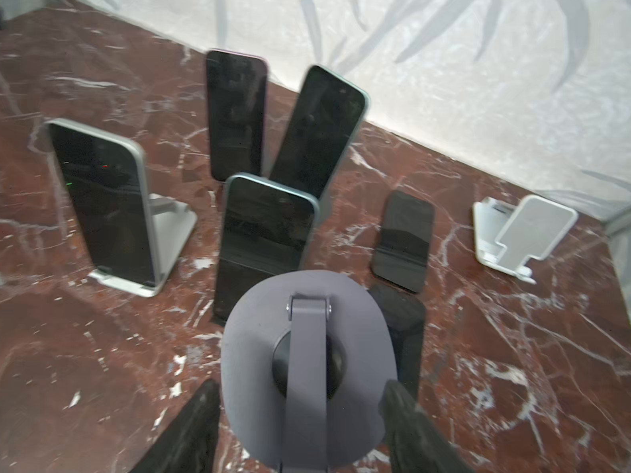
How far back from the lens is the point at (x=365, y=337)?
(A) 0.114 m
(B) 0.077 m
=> A
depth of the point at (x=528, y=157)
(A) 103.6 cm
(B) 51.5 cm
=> B
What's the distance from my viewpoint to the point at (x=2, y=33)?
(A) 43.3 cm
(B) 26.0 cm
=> A
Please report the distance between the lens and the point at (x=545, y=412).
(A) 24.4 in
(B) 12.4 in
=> B
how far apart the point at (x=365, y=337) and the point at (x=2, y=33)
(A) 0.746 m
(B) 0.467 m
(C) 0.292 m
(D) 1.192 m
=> A
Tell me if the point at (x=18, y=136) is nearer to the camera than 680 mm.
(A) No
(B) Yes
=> B
